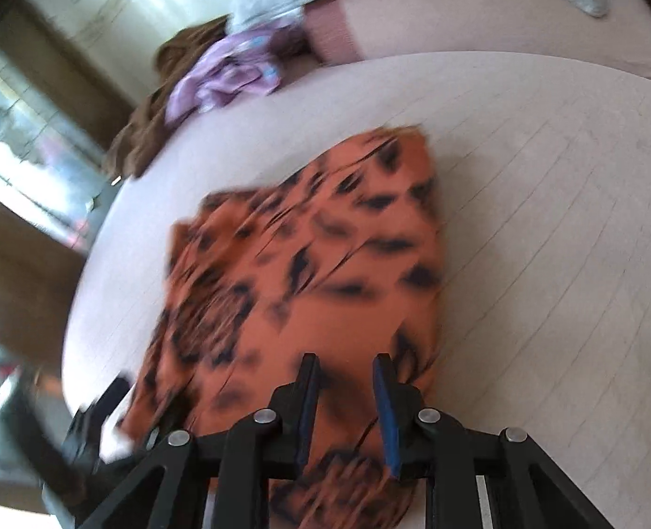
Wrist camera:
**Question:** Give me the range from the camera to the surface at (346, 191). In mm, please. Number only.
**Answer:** 207

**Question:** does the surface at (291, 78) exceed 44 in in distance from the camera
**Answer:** Nope.

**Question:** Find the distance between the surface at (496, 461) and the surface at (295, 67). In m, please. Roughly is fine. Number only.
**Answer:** 0.68

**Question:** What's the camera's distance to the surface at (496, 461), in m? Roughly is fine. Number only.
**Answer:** 0.05

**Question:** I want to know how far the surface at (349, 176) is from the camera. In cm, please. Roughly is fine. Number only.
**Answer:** 21

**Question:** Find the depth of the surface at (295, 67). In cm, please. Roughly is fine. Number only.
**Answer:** 51

